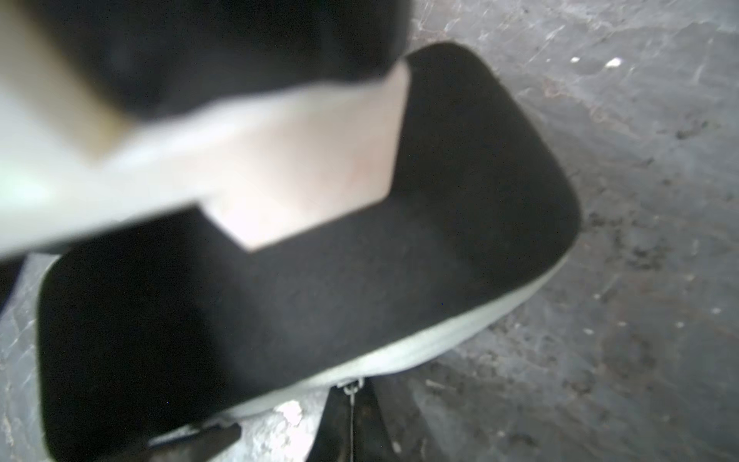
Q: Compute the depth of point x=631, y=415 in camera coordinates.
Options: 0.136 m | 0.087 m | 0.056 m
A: 0.087 m
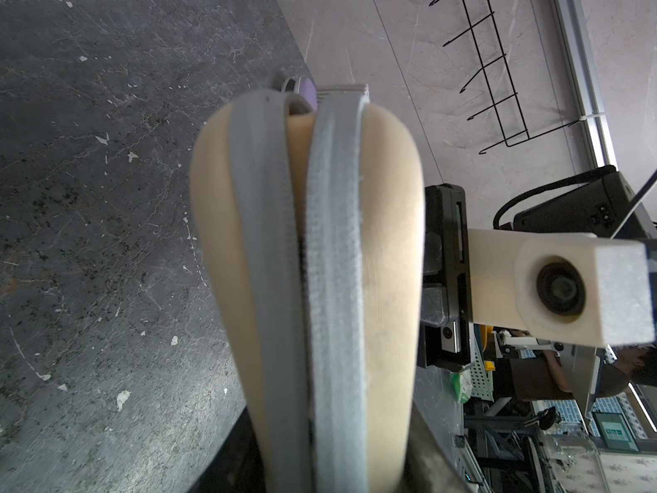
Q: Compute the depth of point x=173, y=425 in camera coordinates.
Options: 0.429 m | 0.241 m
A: 0.241 m
